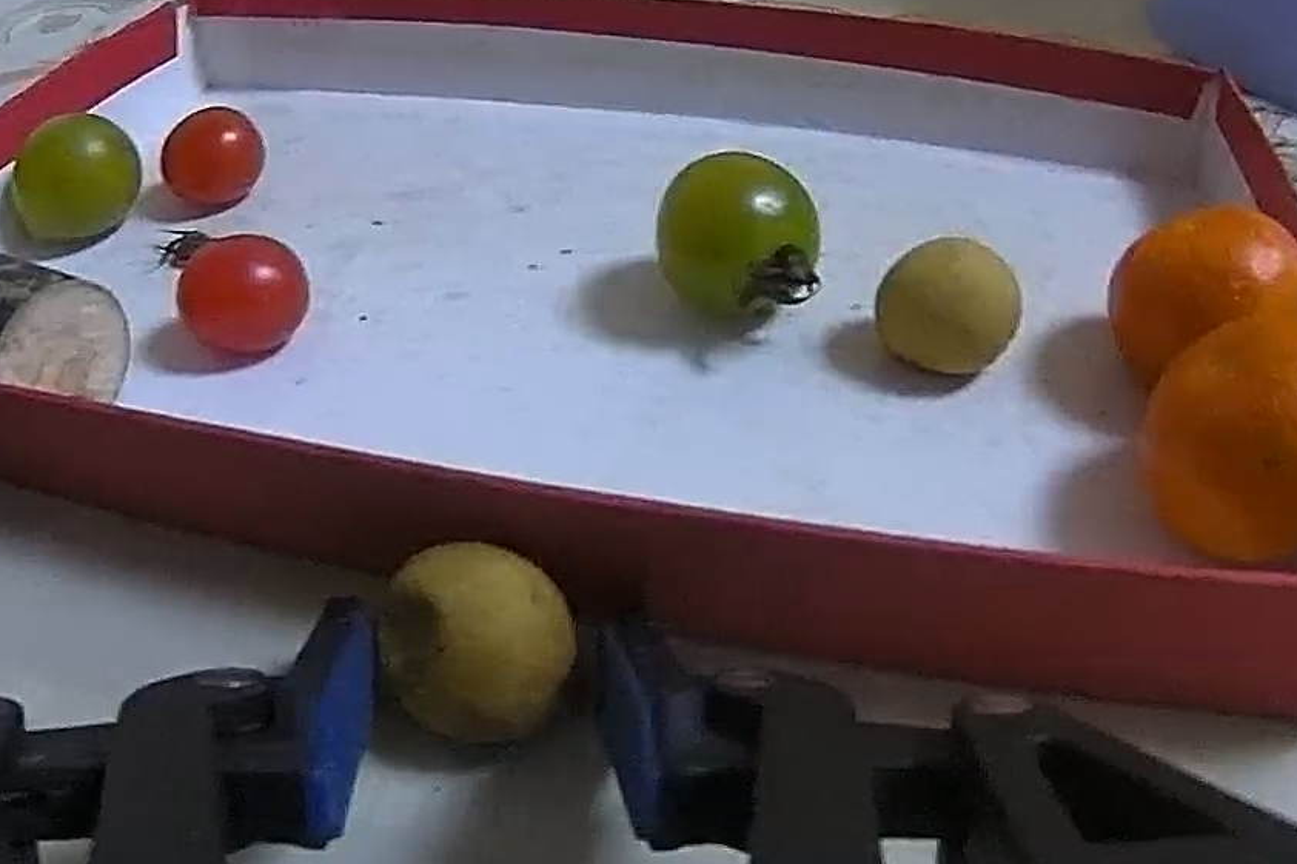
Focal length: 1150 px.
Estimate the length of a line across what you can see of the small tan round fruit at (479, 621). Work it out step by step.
Actual span ≈ 2.7 cm
Endpoints: (479, 542), (479, 746)
Span in the image = 746 − 542 = 204 px
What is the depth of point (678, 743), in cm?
10.0
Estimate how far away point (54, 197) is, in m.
0.27
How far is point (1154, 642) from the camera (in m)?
0.14
